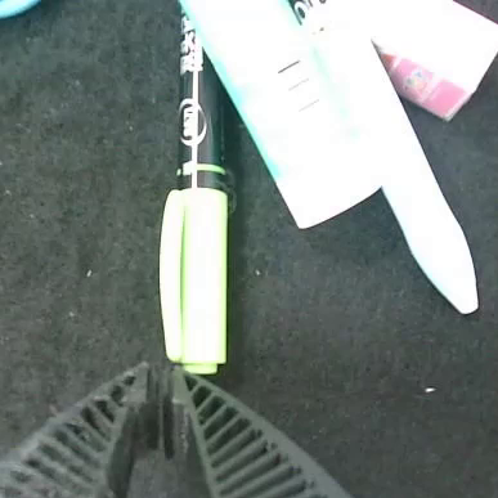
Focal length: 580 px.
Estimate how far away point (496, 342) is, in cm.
13.5
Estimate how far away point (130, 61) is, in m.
0.15
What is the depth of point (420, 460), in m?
0.14
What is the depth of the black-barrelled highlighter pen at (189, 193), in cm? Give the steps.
Actual size ≈ 1.5 cm
Edge pixels: (167, 193), (230, 195)
Apparent size = √((230 − 167)² + (195 − 193)²) = 63 px
Distance = focal length × actual size ÷ apparent size = 580 × 1.5 ÷ 63 = 13.8 cm
